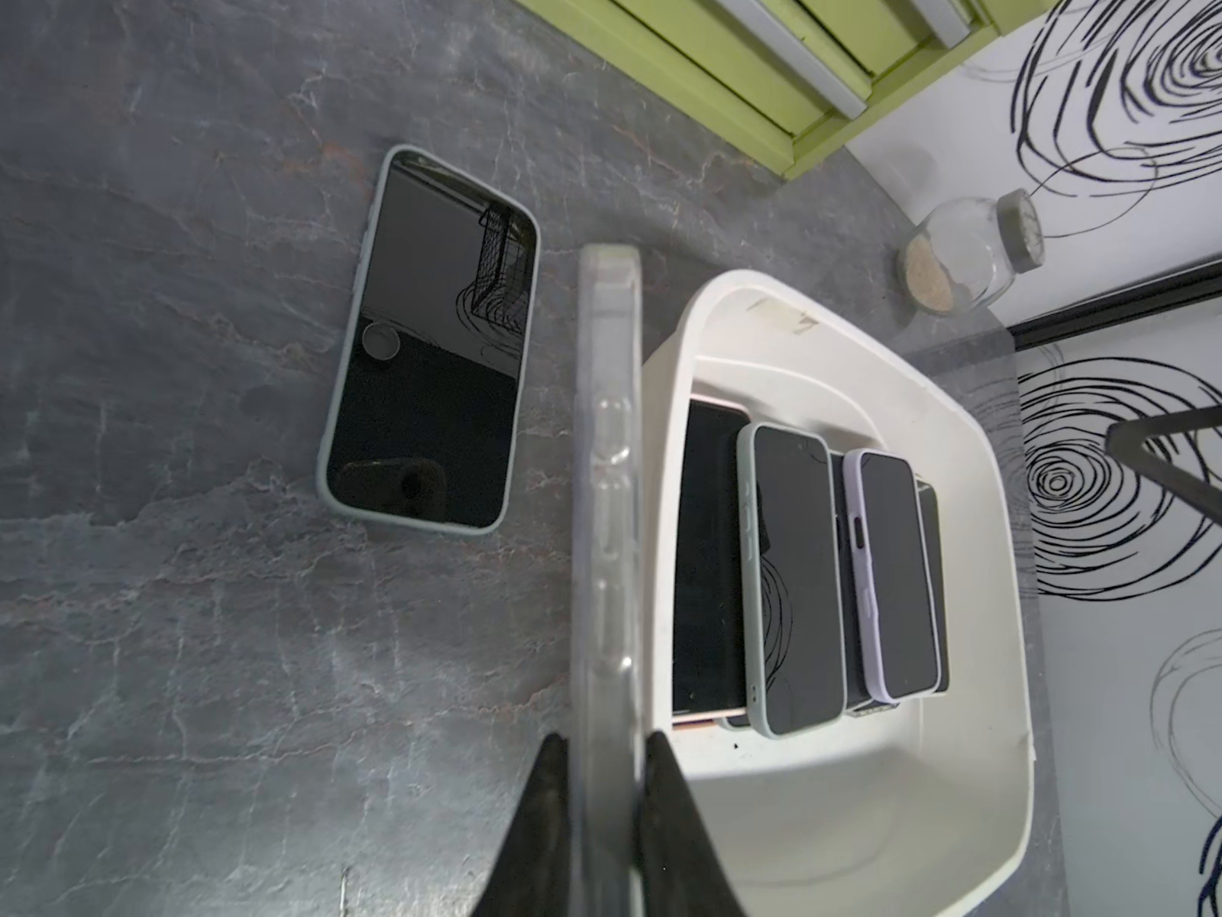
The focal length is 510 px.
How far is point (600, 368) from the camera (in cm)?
8.3
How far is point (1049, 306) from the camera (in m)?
0.740
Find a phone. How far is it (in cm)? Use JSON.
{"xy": [416, 456], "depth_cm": 20.4}
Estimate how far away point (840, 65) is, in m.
0.330
